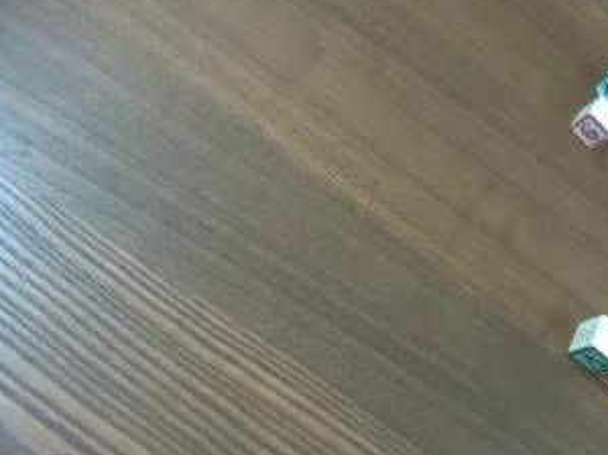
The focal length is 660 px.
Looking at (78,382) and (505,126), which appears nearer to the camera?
(78,382)

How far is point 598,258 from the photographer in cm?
51.5

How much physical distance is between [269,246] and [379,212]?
3.38 inches

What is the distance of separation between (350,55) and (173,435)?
0.304 meters

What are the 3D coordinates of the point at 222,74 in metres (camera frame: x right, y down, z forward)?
(-0.053, -0.104, 0.470)

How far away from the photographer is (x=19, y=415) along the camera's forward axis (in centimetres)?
35.3

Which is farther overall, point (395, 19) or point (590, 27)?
point (590, 27)

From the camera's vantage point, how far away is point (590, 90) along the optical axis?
593 millimetres

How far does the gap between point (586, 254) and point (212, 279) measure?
0.994 ft

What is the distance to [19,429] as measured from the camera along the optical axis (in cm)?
35.0

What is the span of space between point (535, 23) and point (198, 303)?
16.46 inches

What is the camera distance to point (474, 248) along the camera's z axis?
48.0 cm

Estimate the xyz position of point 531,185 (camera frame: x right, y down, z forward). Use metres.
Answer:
(0.187, -0.035, 0.523)

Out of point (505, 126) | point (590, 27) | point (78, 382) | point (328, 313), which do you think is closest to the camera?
point (78, 382)

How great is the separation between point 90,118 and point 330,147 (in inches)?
6.07

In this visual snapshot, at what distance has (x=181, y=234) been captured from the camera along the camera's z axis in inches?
16.35

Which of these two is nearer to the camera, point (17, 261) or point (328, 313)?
point (17, 261)

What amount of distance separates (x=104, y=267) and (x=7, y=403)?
0.281ft

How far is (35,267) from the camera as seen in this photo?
1.257 feet

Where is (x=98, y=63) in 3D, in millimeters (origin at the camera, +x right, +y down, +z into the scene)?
(-126, -102, 444)

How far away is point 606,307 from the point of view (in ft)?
1.636

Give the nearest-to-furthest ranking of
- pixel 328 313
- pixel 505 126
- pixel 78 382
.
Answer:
1. pixel 78 382
2. pixel 328 313
3. pixel 505 126

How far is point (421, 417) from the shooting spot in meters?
0.415
